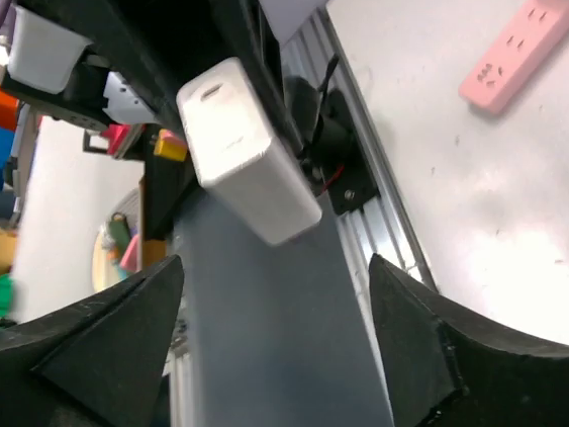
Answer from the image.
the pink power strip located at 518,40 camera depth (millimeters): 379
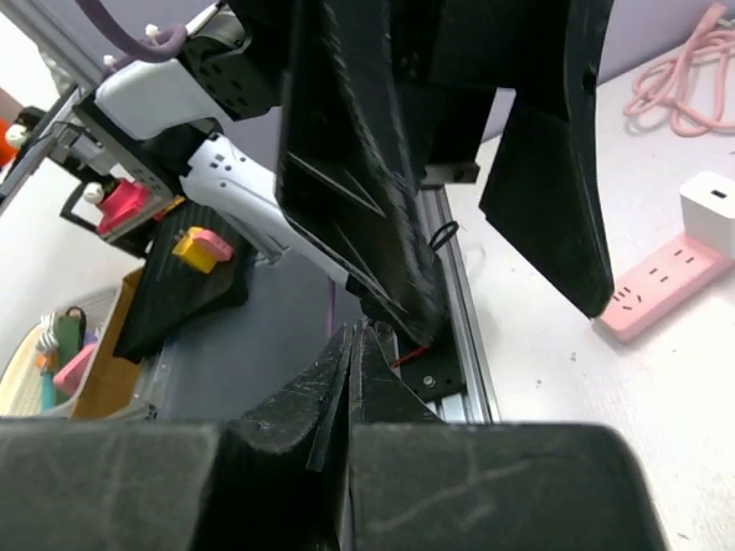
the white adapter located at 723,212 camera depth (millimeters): 382
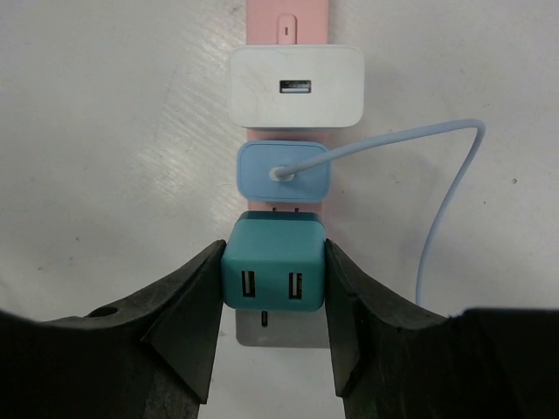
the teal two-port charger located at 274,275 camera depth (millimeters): 126
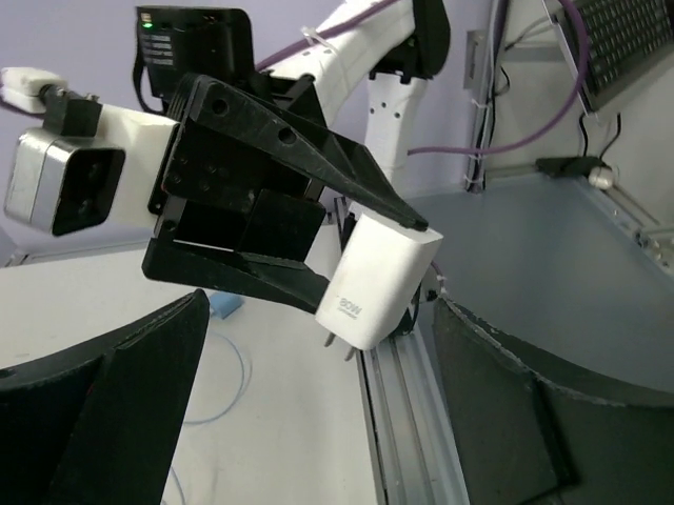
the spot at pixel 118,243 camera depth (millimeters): 886
